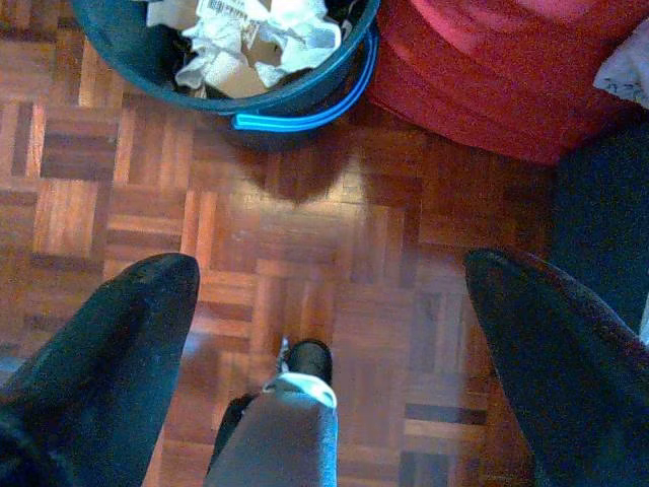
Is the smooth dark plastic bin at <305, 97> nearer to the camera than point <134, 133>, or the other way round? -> The smooth dark plastic bin at <305, 97>
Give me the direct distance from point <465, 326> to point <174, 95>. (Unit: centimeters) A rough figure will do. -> About 50 cm
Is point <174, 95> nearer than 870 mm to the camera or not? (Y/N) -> Y
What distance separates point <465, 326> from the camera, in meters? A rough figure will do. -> About 0.62 m
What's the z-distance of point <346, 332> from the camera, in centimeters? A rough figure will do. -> About 63 cm
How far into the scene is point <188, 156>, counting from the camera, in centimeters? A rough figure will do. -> About 64 cm
